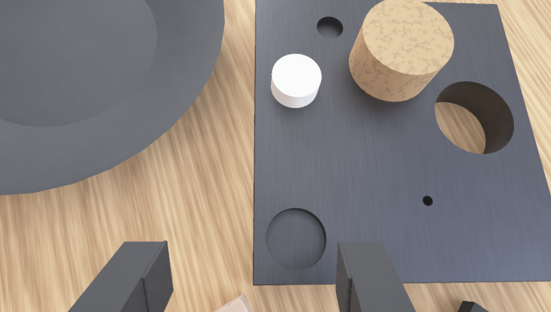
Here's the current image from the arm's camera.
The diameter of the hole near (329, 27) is 1.4 centimeters.
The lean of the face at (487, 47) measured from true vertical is 90°.
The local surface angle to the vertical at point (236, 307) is 89°.
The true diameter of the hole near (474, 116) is 3.9 centimeters.
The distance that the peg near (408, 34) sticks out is 2.4 centimeters.
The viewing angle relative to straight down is 20°.
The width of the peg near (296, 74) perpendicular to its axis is 2.3 centimeters.
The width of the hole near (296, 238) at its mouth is 2.6 centimeters.
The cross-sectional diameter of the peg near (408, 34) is 4.1 centimeters.
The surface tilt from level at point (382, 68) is 89°.
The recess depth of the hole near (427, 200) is 0.7 centimeters.
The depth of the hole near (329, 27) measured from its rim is 0.5 centimeters.
